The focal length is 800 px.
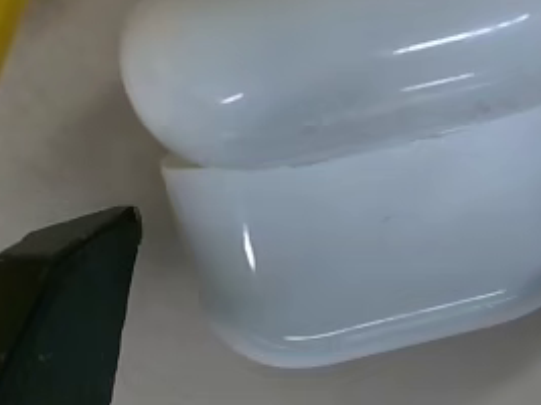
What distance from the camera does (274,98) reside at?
7.7cm

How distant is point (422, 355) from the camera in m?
0.110

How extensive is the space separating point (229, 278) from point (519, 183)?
35 mm

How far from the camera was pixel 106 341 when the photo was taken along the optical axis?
8.6 centimetres

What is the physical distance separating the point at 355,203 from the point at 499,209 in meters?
0.017

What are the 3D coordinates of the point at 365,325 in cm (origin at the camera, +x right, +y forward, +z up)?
(1.1, 9.4, -1.4)

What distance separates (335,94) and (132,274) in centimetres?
3.5

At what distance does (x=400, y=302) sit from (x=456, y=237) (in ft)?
0.033

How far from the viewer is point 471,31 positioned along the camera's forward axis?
75 millimetres

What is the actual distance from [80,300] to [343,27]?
3.6cm

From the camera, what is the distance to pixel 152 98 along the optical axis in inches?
3.09

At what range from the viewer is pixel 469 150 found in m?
0.087

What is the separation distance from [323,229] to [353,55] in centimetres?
2.2

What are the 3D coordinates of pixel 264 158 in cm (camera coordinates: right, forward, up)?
(-0.1, 8.3, 0.5)

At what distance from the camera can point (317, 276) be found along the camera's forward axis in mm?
91

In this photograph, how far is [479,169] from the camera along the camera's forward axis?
3.45 inches

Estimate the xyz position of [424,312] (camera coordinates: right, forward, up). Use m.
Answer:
(0.018, 0.094, -0.013)

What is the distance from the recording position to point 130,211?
0.318ft
